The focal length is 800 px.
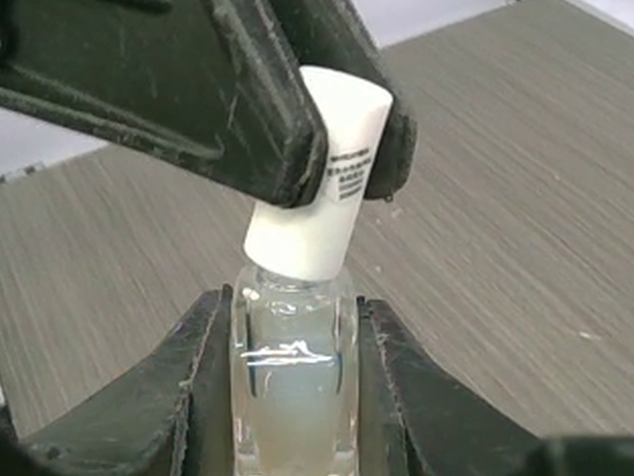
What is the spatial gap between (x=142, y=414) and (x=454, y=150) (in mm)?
657

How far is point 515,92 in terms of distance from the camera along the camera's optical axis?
2.569ft

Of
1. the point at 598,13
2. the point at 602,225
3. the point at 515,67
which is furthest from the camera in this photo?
the point at 598,13

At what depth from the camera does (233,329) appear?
5.04 inches

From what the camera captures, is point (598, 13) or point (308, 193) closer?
point (308, 193)

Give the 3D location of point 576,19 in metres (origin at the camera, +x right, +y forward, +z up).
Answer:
(0.290, 0.882, 0.245)

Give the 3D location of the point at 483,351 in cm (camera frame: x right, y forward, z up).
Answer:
(11.4, 54.8, -7.8)

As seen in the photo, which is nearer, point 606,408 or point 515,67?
point 606,408

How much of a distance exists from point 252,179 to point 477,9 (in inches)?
37.13

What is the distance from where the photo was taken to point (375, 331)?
0.396 feet

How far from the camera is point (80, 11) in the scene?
13.5cm

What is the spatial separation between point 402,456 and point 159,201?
2.115 ft

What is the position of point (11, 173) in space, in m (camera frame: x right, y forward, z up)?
(-0.301, 0.775, 0.064)

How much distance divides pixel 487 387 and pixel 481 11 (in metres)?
0.616

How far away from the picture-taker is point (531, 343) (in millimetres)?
550

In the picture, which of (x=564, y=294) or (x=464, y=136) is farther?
(x=464, y=136)

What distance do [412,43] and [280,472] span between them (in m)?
0.785

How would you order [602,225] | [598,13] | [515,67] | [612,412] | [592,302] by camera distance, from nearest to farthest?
[612,412], [592,302], [602,225], [515,67], [598,13]

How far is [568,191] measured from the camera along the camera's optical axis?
2.179ft

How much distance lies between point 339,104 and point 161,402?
0.166 feet

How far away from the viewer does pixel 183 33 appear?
0.396 ft

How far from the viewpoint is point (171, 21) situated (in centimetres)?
12.2

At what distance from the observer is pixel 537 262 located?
1.990 ft
